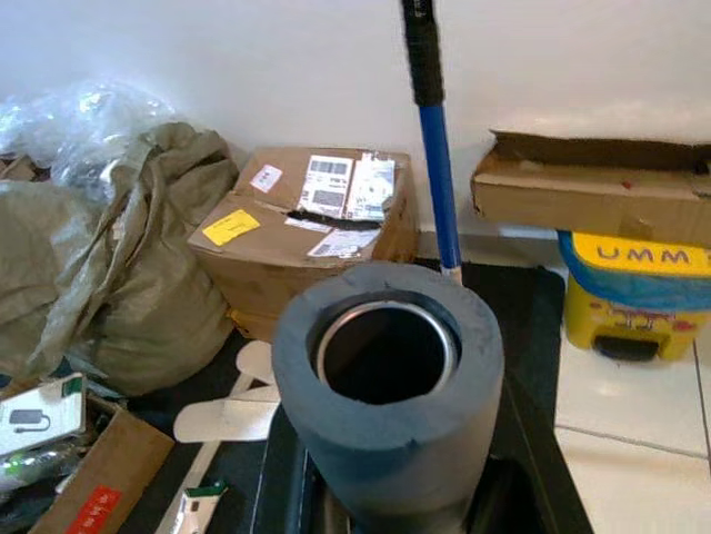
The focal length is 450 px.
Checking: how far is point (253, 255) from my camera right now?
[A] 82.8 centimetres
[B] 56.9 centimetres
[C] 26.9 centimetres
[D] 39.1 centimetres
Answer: [A] 82.8 centimetres
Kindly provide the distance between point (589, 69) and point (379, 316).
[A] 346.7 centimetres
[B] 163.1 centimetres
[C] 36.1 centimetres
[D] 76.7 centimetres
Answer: [D] 76.7 centimetres
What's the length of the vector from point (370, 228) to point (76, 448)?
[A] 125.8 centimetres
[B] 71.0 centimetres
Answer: [B] 71.0 centimetres
